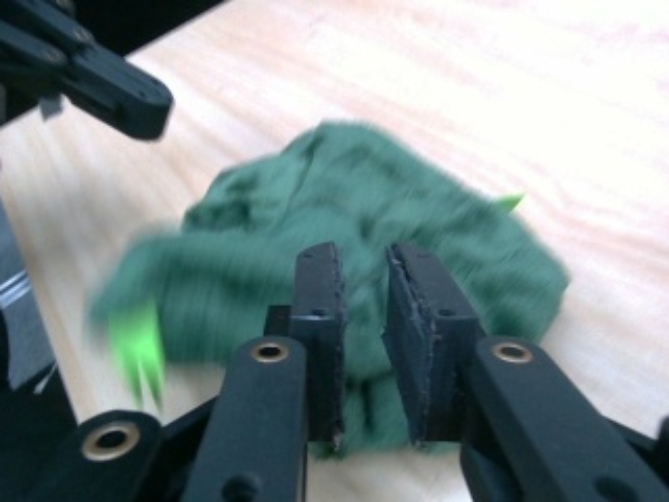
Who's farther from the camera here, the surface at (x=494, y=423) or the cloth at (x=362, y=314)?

The cloth at (x=362, y=314).

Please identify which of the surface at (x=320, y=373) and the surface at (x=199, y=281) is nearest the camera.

The surface at (x=320, y=373).

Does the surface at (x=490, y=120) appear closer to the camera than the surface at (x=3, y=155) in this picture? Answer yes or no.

Yes.

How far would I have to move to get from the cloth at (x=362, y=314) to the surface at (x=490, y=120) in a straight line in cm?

Approx. 18.2 cm.

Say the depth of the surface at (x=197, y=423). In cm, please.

Approx. 6.4 cm.

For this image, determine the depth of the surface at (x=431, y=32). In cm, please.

Approx. 36.7 cm.

